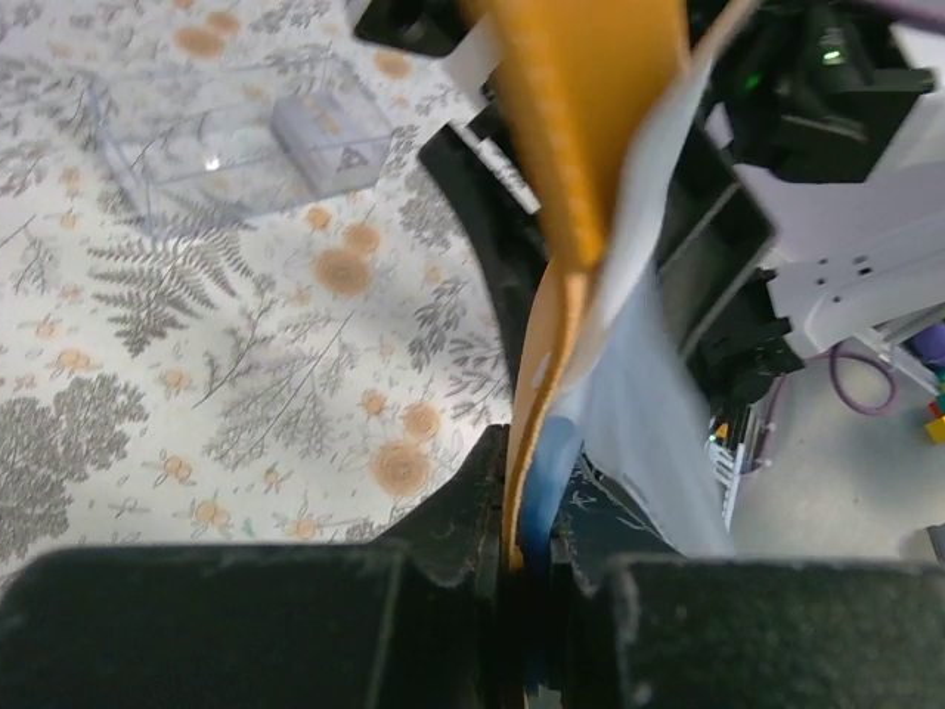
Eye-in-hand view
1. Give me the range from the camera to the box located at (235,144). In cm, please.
53.3
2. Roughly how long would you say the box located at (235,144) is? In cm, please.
24.2
